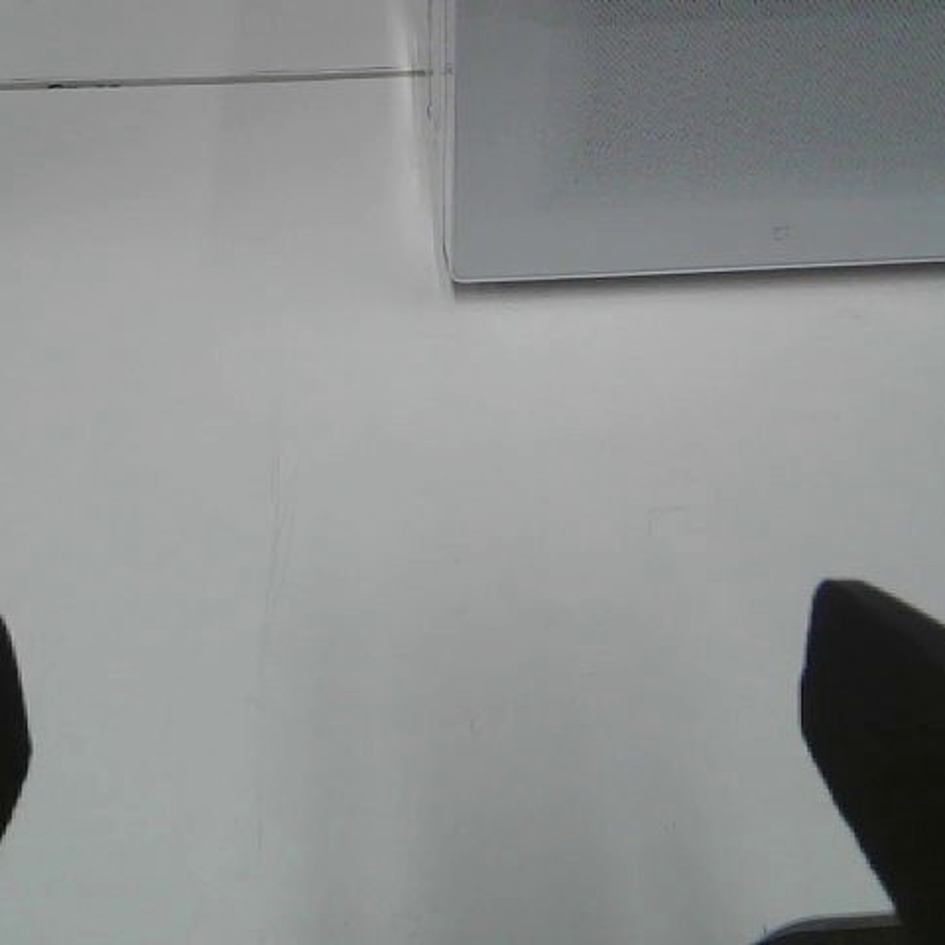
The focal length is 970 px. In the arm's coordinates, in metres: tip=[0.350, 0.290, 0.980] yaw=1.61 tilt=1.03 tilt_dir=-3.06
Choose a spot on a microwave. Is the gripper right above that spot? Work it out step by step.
Microwave: at (739, 140)
Spot straight below the gripper: below the image
Gap right in the image ≈ 0.145 m
Gap up in the image ≈ 0.347 m
Image right, in the arm's axes = (cos(yaw), sin(yaw)) = (cos(1.61), sin(1.61)) = (-0.039, 0.999)
Image up, in the arm's axes = (-sin(yaw), cos(yaw)) = (-0.999, -0.039)
Move = gap right · image right + gap up · image up = 0.145 · (-0.039, 0.999) + 0.347 · (-0.999, -0.039) = (-0.352, 0.131) m
Goal = tip + move = (0.350, 0.290) + (-0.352, 0.131) = (-0.002, 0.421) m
Length of the move = √((-0.352)² + 0.131²) = 0.376 m
Lined up (within 0.02 m)? 0.376 ≥ 0.02, so no
